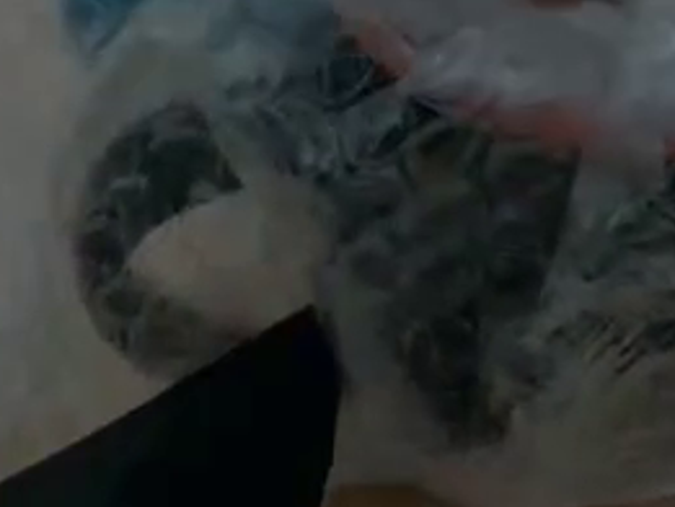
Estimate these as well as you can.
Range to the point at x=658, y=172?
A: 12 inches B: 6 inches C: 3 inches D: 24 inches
C: 3 inches
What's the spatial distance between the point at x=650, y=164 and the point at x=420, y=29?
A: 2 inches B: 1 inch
B: 1 inch
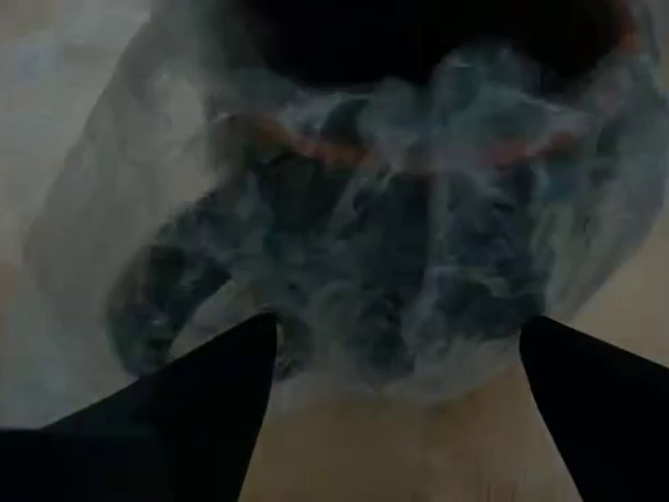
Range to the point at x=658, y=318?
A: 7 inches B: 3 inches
A: 7 inches
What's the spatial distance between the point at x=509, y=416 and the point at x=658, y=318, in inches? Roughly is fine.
3 inches
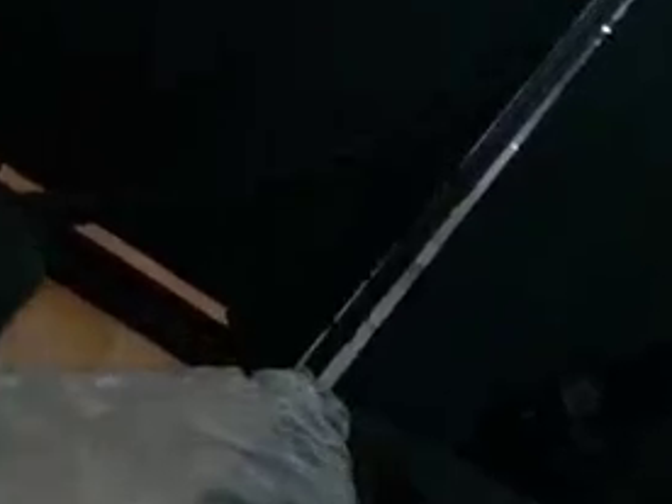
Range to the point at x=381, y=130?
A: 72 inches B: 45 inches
B: 45 inches
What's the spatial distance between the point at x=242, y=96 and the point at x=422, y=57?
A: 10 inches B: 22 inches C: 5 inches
A: 10 inches
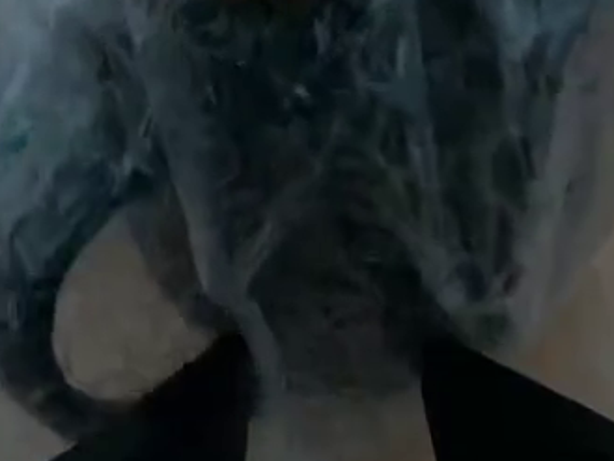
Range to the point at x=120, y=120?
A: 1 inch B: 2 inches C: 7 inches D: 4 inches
D: 4 inches
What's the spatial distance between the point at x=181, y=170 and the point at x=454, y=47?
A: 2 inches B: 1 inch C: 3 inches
A: 2 inches
